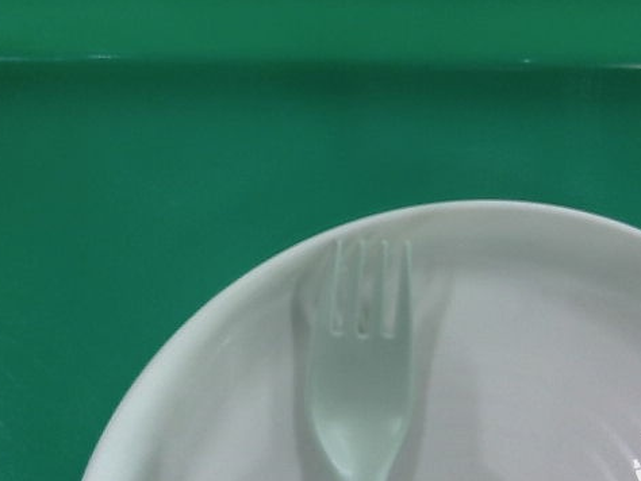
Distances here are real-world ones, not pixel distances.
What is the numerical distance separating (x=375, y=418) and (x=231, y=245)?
0.180 ft

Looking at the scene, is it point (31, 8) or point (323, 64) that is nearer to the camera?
point (31, 8)

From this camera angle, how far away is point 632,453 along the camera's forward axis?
157 mm

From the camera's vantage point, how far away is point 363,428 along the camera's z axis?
0.153m

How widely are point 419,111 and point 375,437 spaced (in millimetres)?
81

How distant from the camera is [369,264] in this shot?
146mm

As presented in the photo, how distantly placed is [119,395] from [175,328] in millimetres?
21

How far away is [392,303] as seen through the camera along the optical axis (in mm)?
150

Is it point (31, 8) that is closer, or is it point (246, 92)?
point (31, 8)

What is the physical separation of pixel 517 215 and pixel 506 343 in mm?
34

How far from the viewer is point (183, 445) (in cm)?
15.1

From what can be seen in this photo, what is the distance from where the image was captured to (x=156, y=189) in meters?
0.156

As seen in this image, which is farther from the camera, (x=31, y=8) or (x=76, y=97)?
(x=76, y=97)

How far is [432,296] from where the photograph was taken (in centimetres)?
15.2

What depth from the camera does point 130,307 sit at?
15.8 centimetres

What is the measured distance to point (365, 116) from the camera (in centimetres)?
15.6

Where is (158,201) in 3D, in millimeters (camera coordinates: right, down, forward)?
(-40, -10, 156)

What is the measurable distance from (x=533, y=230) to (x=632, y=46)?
0.051m

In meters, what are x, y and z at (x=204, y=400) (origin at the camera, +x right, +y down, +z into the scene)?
(-0.027, 0.038, 0.150)

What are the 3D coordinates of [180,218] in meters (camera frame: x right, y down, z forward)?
(-0.035, -0.006, 0.157)

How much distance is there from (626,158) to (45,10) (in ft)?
0.465
